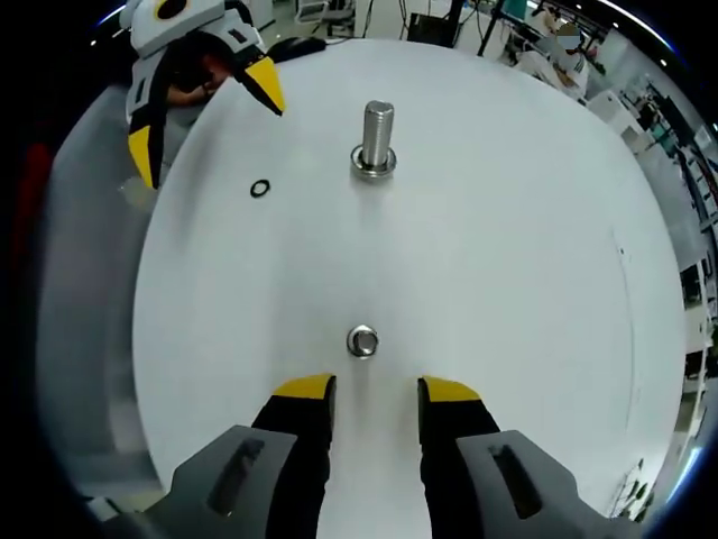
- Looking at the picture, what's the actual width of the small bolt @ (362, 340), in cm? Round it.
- I'd say 2 centimeters.
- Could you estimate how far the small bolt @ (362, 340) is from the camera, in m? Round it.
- 0.15 meters, roughly.
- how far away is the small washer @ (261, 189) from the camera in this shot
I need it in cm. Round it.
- Its depth is about 18 centimeters.
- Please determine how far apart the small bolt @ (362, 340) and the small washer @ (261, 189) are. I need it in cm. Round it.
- My estimate is 15 centimeters.
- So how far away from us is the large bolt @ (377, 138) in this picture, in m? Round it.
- I'd estimate 0.14 meters.
